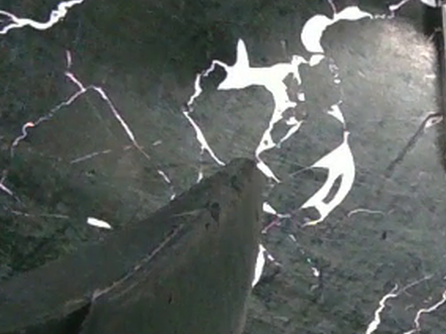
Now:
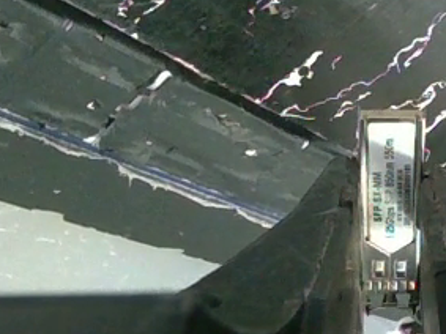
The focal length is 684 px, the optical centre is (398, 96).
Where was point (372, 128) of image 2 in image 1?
moved
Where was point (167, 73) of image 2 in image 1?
out of view
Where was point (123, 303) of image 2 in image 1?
on the gripper
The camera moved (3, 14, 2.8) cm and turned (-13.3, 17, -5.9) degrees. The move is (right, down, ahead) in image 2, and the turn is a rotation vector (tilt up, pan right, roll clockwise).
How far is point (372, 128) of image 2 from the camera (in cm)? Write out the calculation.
In image 1: it moved, so can't triangulate
Depth by eye ≈ 13.9 cm
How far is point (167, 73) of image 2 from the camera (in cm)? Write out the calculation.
In image 1: out of view, so can't triangulate
Depth by eye ≈ 32.2 cm
